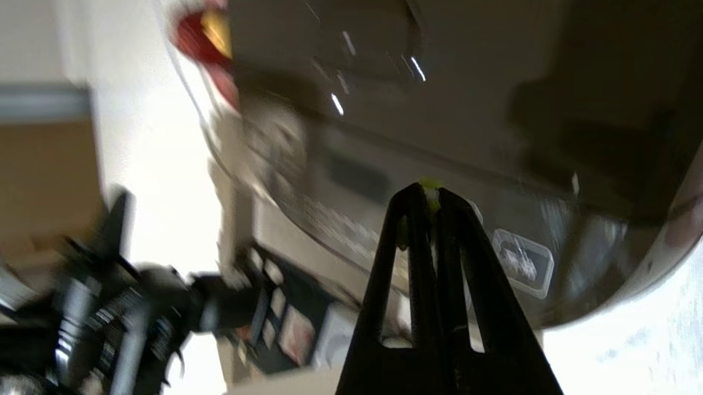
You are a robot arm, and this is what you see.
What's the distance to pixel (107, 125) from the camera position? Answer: 102.1 cm.
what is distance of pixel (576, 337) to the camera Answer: 36.4 cm.
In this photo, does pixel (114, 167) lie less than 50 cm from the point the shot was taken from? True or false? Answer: False.
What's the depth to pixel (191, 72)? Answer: 71.8 cm.
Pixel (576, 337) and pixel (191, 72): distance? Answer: 61.1 cm.
